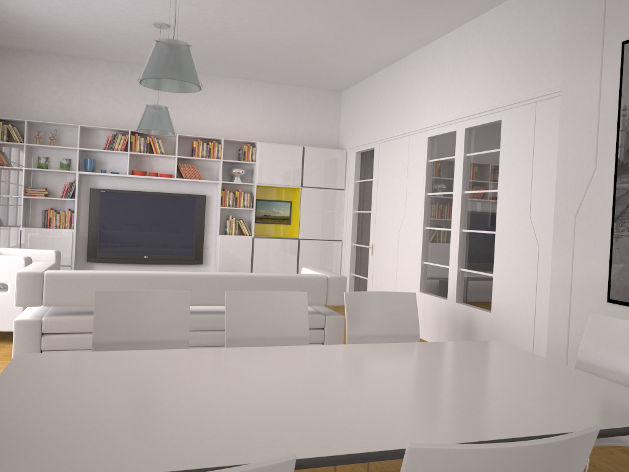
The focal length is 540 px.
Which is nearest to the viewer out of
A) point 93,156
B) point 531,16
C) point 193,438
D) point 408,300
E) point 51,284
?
point 193,438

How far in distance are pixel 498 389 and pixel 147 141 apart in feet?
22.5

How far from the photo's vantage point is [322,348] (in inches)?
105

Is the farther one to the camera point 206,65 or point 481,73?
point 206,65

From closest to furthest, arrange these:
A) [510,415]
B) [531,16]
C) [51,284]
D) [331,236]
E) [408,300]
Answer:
[510,415], [408,300], [51,284], [531,16], [331,236]

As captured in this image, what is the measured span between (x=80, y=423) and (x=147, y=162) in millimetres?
7004

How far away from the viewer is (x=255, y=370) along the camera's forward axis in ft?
7.26

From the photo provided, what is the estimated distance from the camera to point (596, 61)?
3.92 metres

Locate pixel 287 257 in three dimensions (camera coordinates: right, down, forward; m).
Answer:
(-0.43, 0.52, 8.60)

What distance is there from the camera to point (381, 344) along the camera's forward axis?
9.18 ft

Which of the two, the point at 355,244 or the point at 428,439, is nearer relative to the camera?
the point at 428,439

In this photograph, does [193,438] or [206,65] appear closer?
[193,438]

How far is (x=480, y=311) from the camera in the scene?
5.35m

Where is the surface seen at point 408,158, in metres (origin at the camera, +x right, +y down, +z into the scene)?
(1.19, -0.84, 6.90)

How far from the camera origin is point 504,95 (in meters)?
5.14

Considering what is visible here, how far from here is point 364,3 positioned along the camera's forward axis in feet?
17.8

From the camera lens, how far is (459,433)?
1.66m

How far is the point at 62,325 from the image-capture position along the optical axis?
4099 millimetres

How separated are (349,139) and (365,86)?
0.92 m

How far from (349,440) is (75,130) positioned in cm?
749

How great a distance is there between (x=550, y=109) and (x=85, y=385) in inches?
162

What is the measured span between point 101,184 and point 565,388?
722 cm

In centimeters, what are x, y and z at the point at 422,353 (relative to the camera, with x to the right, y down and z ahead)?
(53, 63, 266)
